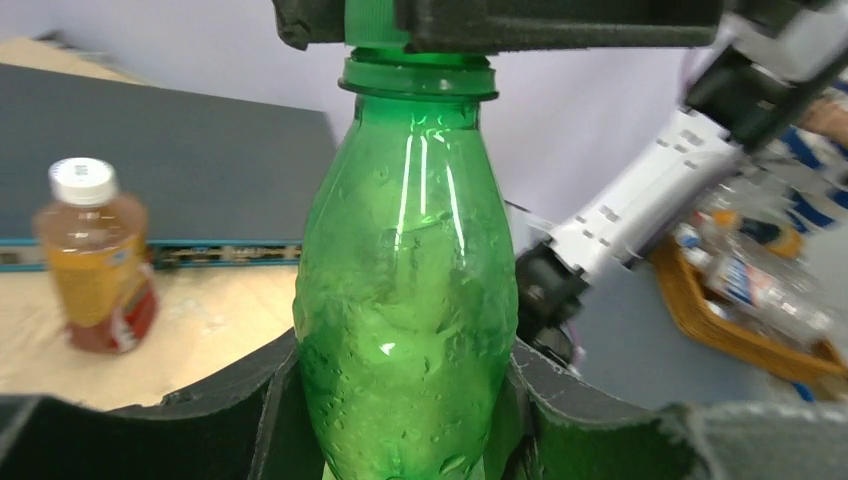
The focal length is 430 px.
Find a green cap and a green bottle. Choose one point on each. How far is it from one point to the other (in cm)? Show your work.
Green cap: at (372, 32), depth: about 7.3 cm
Green bottle: at (407, 299), depth: about 8.1 cm
Offset in the image plane: about 4.7 cm
Depth offset = 8.1 - 7.3 = 0.8 cm
Straight-line distance = sqrt(offset in the image plane^2 + depth offset^2) = sqrt(4.7^2 + 0.8^2) = 4.8 cm
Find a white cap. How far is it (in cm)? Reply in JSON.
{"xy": [83, 182], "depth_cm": 27.6}
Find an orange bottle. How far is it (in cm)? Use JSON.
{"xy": [92, 224], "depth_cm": 29.0}
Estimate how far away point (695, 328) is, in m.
0.70
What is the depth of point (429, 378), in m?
0.09
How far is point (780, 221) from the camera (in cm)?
89.3
